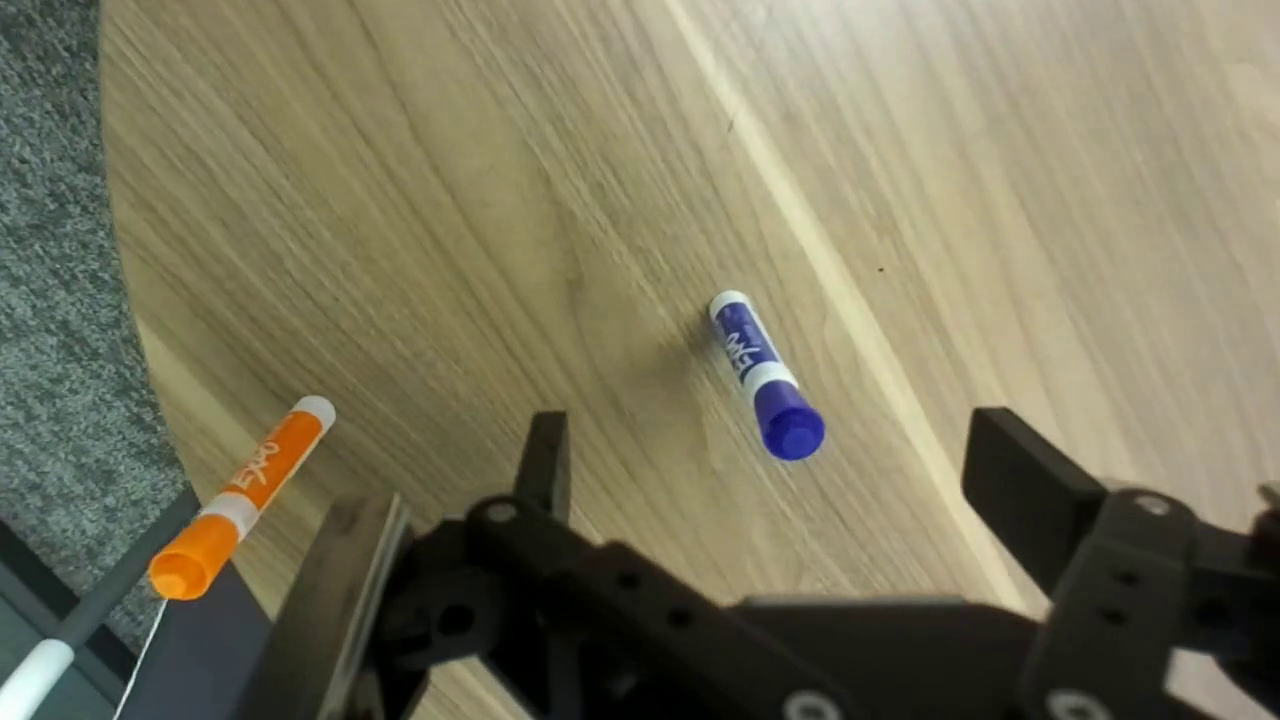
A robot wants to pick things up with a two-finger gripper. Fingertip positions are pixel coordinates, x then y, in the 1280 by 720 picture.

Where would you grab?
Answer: [[161, 541], [284, 509]]

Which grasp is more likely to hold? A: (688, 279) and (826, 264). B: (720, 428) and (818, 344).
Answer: B

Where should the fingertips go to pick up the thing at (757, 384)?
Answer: [[725, 423], [814, 350]]

